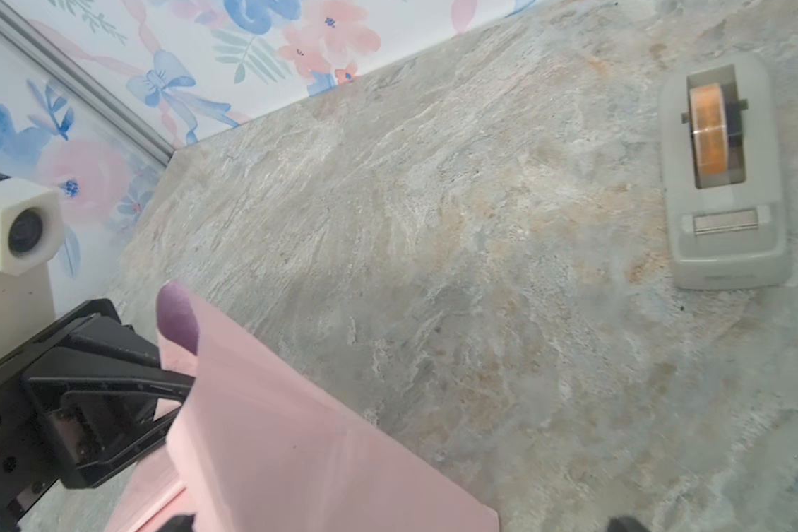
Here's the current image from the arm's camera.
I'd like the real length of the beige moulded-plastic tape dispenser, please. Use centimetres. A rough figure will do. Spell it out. Twelve centimetres.
